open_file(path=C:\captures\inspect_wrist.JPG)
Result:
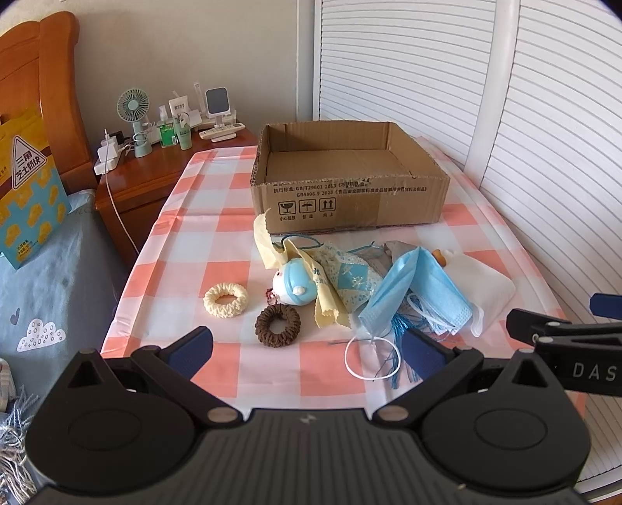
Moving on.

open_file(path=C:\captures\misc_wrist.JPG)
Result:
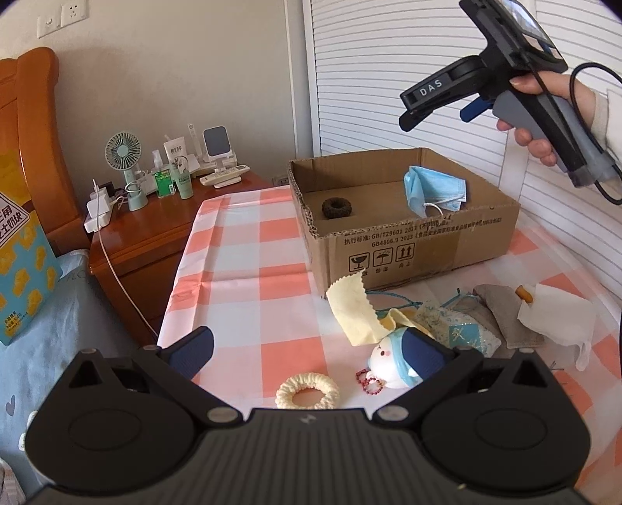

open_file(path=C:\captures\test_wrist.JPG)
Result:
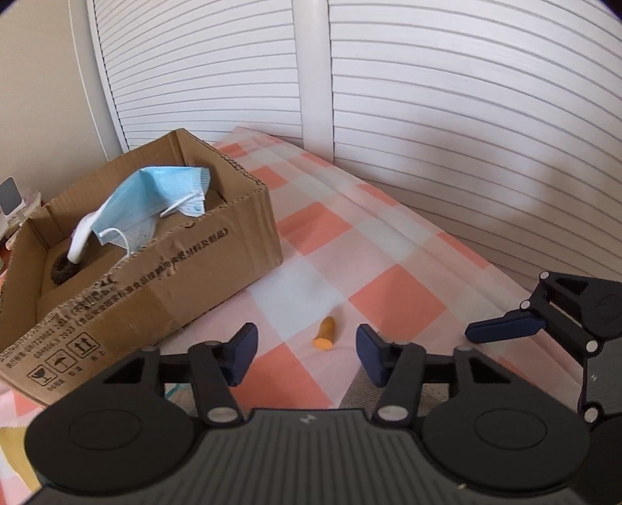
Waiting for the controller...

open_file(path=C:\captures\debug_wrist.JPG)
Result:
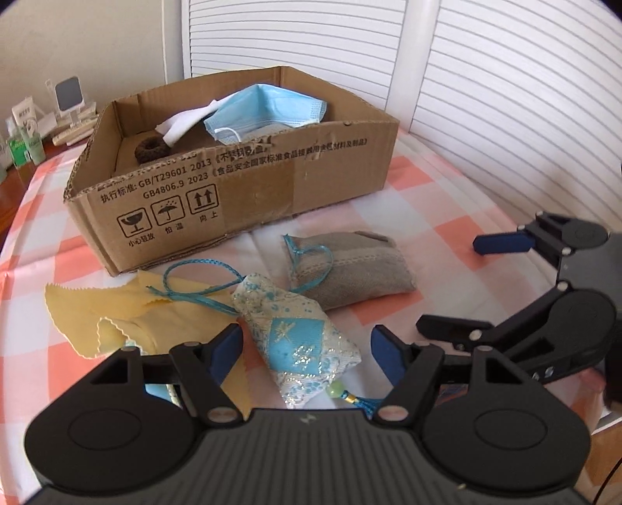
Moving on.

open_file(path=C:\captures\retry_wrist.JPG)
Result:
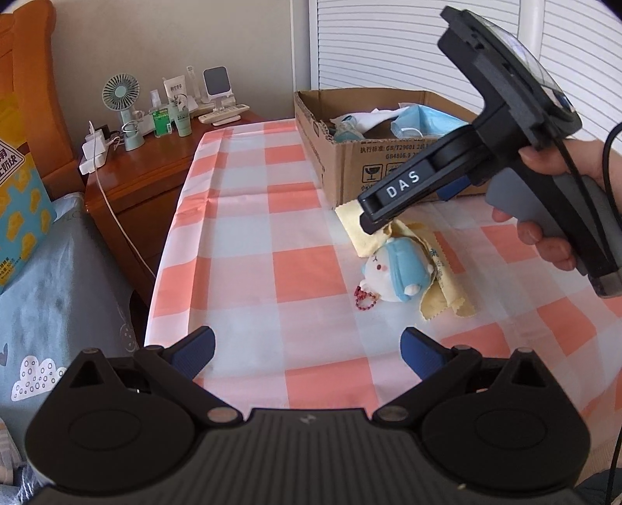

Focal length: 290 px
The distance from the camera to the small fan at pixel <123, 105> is 54cm.
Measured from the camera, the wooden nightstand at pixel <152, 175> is 51cm away.
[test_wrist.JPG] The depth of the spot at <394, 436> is 5cm.
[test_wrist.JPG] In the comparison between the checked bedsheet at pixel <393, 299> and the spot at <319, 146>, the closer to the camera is the checked bedsheet at pixel <393, 299>.
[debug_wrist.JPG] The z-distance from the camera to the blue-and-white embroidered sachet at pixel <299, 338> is 13cm.
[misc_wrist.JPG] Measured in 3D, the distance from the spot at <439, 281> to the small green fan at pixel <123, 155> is 75cm.
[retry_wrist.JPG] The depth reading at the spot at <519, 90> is 8cm.
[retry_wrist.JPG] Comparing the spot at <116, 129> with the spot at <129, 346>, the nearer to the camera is the spot at <129, 346>.
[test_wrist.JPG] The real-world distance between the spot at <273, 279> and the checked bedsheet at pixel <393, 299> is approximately 10cm.
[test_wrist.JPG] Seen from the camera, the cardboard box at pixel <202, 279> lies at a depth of 19cm.
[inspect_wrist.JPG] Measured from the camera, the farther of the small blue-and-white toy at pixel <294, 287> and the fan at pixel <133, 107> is the fan.
